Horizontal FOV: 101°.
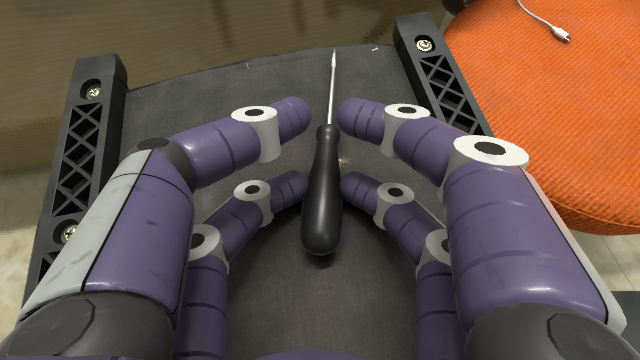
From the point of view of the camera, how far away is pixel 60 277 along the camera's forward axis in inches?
2.22

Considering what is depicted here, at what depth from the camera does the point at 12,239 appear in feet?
2.387

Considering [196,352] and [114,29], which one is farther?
[114,29]

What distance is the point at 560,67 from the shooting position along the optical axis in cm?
39.0

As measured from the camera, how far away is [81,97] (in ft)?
0.814

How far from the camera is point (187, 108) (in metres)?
0.263

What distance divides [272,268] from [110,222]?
14.7 cm

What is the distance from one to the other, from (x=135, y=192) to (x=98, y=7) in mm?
579

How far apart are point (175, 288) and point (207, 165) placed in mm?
64

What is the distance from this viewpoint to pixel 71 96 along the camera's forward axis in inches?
9.72

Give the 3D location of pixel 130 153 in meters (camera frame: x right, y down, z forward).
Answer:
(-0.078, -0.011, 0.109)

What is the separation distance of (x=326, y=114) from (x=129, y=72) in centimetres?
56.8

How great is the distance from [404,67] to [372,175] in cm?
12.9

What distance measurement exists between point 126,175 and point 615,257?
105.0cm

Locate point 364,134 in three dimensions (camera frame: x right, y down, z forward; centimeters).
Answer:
(2.8, -2.8, 16.5)

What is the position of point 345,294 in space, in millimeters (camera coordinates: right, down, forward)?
(19, 85, 197)

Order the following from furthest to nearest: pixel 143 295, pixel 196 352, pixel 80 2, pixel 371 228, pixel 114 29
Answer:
pixel 114 29, pixel 80 2, pixel 371 228, pixel 196 352, pixel 143 295

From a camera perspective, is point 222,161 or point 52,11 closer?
point 222,161

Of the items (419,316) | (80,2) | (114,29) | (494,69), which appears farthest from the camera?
(114,29)

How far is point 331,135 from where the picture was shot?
22.6cm

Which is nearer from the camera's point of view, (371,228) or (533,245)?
(533,245)

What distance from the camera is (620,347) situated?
0.046m

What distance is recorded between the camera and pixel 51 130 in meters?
0.684
